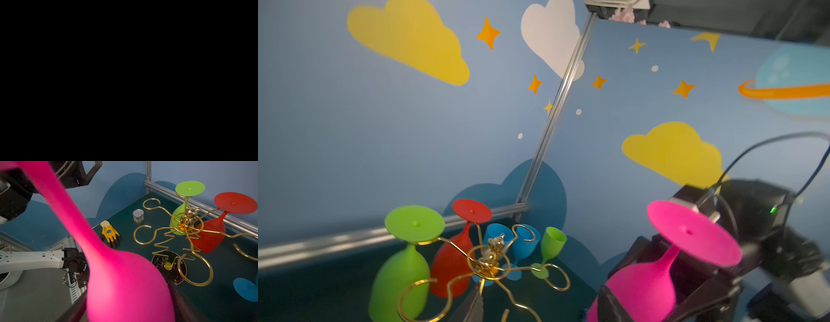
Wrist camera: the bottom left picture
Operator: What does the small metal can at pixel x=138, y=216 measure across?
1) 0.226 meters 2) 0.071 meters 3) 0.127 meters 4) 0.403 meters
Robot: 2
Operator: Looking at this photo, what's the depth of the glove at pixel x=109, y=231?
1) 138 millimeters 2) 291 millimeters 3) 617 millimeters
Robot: 3
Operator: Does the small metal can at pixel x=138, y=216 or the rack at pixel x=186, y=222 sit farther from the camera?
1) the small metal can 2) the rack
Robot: 1
